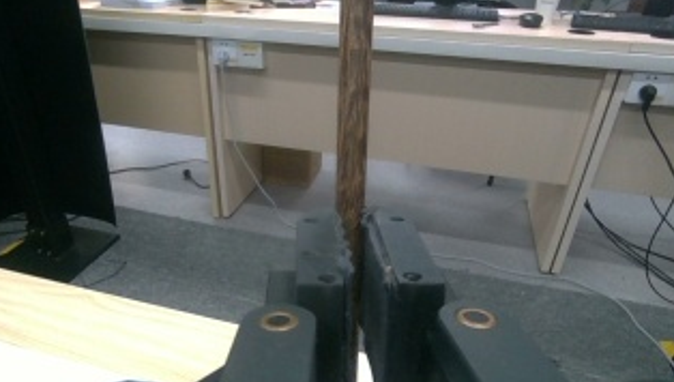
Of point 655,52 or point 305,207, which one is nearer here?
point 655,52

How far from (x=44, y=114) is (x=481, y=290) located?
1.421 meters

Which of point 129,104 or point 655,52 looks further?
point 129,104

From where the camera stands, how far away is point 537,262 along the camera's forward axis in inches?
65.20

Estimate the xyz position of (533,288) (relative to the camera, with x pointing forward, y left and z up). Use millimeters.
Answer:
(1525, -631, -317)

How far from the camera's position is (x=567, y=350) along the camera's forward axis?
1.284 metres

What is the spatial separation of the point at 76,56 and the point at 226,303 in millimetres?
797

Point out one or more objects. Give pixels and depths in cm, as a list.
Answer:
- chopstick (353, 86): 9.2 cm

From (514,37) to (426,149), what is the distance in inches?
15.73

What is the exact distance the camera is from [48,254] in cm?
148.5

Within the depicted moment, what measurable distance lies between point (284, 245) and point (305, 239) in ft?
5.236

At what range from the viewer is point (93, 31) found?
1592 mm

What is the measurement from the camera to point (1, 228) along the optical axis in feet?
5.298

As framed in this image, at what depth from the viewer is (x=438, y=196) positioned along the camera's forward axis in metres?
2.071

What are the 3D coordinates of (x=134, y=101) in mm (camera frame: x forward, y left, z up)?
(1698, 752, 330)

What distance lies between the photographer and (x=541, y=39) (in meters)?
1.291

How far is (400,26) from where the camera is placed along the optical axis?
137.7 cm
